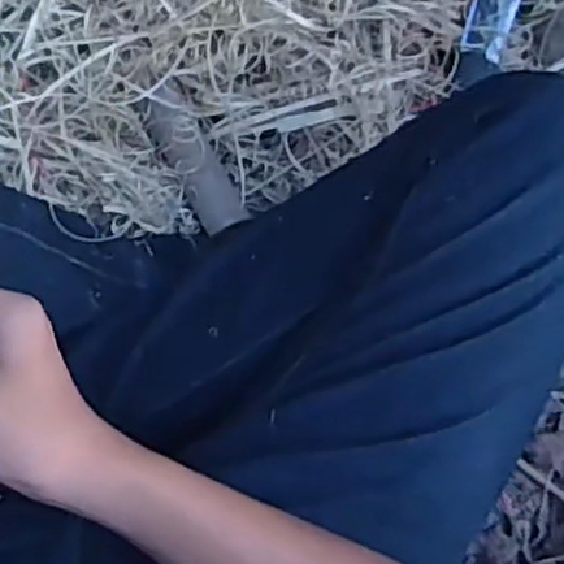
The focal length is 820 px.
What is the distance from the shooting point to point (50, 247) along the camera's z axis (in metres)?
0.58

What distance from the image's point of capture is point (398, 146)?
530mm

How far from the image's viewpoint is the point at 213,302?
21.53 inches

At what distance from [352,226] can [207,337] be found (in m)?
0.12

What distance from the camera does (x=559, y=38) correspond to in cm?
68.6

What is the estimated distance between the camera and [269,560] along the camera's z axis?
1.230ft

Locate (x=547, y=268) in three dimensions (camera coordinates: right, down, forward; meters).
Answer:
(0.145, -0.007, 0.478)

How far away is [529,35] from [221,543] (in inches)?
19.63

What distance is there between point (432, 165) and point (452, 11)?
0.23 m

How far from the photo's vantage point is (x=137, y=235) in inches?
25.16

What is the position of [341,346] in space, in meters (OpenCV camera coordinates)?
(0.034, 0.038, 0.496)

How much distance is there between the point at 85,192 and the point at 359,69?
236mm

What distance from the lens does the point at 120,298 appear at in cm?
59.5

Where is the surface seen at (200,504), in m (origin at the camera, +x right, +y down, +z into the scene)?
(-0.038, 0.103, 0.374)

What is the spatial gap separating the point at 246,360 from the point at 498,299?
15.7cm

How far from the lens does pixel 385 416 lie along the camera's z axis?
47.0cm

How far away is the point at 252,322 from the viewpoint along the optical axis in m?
0.53

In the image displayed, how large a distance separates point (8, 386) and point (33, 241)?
0.25 meters
